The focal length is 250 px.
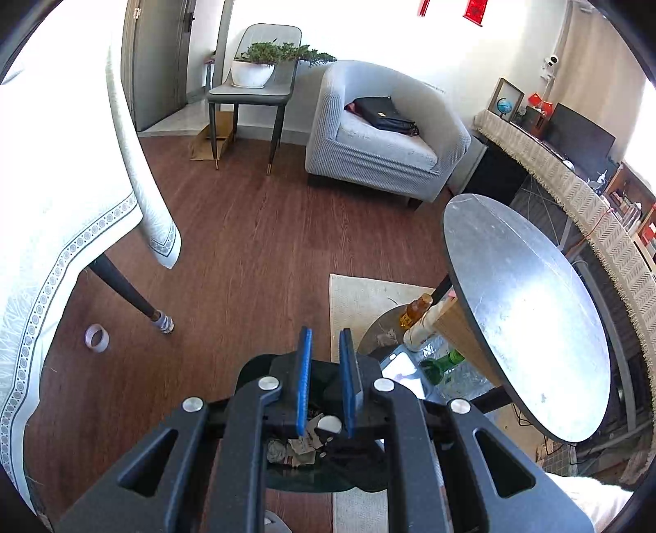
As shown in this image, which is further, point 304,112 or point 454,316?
point 304,112

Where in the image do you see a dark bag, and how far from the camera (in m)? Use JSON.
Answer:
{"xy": [383, 115], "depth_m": 1.044}

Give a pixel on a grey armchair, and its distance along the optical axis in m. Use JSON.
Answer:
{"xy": [381, 135], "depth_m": 0.966}

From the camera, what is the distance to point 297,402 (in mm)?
76

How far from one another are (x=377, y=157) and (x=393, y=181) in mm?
150

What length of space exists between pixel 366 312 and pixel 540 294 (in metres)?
0.585

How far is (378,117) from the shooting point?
3.352ft

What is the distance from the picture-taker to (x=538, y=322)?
23.2 centimetres

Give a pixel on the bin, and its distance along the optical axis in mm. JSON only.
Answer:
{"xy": [304, 480], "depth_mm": 449}

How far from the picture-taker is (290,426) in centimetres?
6.7

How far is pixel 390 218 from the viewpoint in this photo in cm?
119.8

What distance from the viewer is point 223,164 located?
121.8 cm

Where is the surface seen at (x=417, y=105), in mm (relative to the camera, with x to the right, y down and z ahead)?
(497, -901, 1089)

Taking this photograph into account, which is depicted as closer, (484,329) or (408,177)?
(484,329)

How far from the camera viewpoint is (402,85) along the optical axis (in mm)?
1105

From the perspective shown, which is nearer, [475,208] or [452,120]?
[475,208]

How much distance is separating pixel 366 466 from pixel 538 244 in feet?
1.661

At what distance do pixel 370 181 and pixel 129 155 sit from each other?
3.326ft

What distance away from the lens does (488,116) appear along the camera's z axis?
47.01 inches

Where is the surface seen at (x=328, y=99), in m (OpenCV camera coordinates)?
(0.011, -0.662, 0.802)
